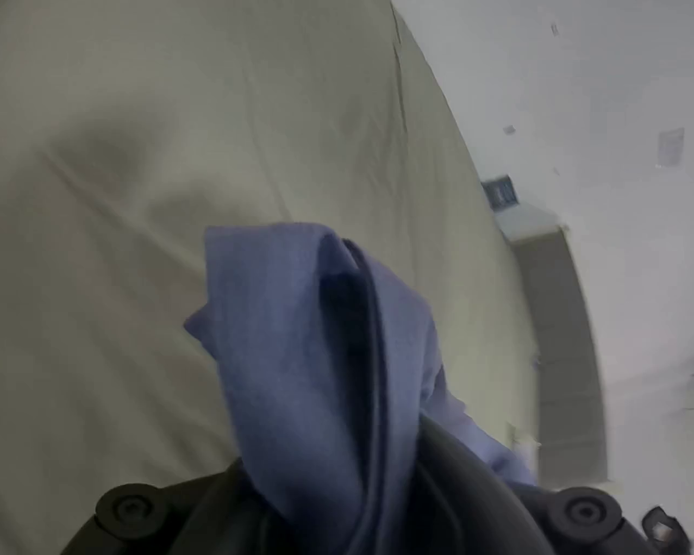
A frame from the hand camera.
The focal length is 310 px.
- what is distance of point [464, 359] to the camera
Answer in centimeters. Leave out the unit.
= 36
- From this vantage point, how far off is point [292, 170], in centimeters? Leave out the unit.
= 17
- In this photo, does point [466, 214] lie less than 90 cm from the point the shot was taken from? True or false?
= True.
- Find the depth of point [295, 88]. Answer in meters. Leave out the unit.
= 0.19
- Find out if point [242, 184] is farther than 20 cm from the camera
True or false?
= False.
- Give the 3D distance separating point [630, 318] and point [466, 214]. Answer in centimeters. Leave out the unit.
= 246
